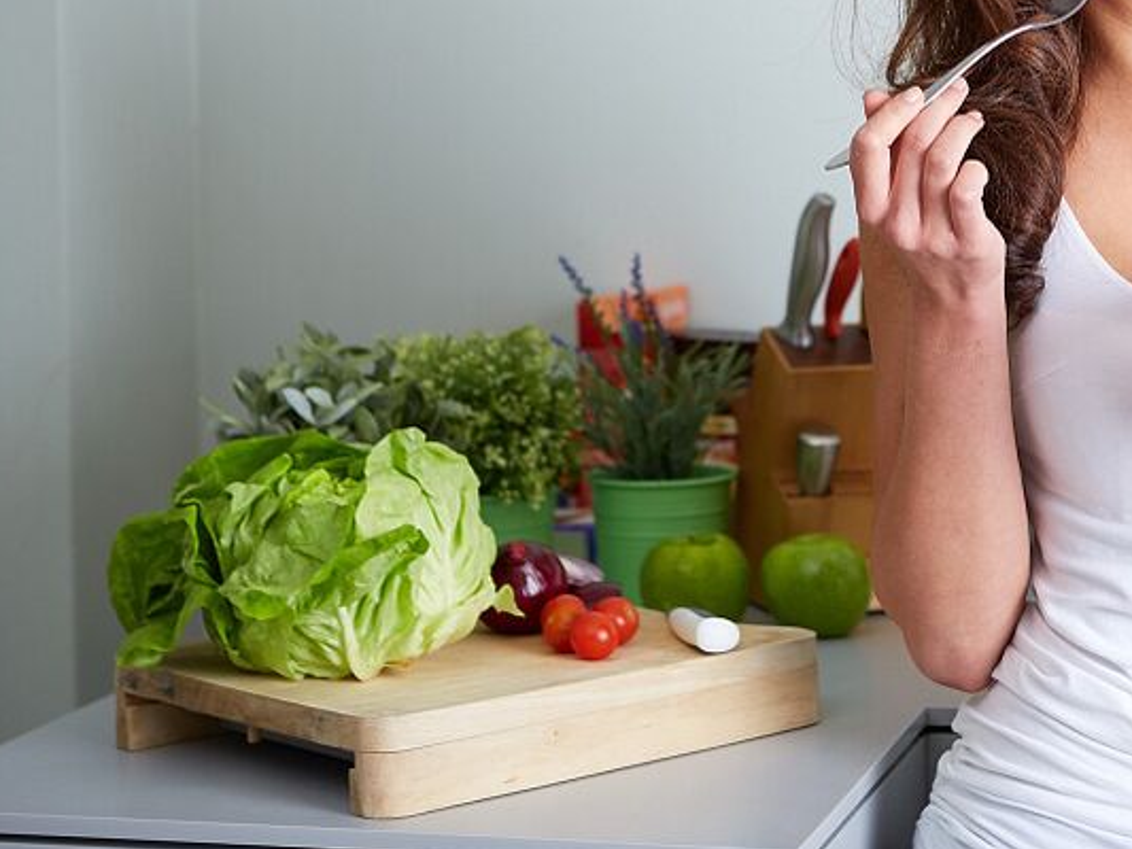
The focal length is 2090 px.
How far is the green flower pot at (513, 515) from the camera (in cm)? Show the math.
Edge pixels: (482, 518), (555, 518)
Actual span ≈ 6.9 cm
Span in pixels = 555 − 482 = 73 px
Depth = focal length × actual span ÷ span in pixels = 2090 × 6.9 ÷ 73 = 197.5 cm
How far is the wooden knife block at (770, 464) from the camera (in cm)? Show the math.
Edge pixels: (765, 330), (759, 599)
Actual span ≈ 25.3 cm
Span in pixels = √((765 − 759)² + (599 − 330)²) = 269 px
Depth = focal length × actual span ÷ span in pixels = 2090 × 25.3 ÷ 269 = 196.6 cm
